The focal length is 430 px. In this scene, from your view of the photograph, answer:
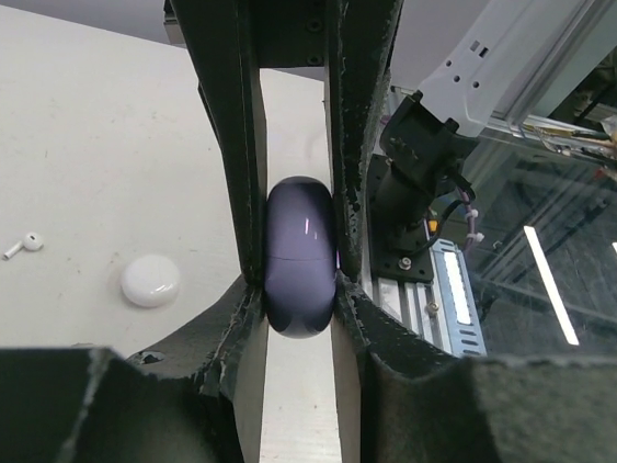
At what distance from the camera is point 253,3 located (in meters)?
0.125

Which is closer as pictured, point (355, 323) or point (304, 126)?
point (355, 323)

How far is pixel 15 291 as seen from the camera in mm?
349

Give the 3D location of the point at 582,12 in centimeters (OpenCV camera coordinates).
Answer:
(40.2, -32.1, 62.8)

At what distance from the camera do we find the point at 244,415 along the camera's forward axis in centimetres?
8.8

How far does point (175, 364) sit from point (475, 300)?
45.5 cm

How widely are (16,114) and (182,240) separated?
0.845 ft

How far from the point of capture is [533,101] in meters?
0.731

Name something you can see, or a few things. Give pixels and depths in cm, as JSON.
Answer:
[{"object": "dark lilac charging case", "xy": [299, 248], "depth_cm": 11.3}]

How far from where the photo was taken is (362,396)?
0.066 meters

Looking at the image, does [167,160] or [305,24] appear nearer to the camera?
[305,24]

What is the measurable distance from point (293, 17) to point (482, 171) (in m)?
0.580

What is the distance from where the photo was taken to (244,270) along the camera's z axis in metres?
0.118

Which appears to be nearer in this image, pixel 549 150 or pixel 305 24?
pixel 305 24

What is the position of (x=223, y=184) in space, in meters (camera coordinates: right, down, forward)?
(-0.097, -0.053, 0.487)

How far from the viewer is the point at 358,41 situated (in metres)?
0.095

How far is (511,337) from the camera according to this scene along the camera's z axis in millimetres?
452
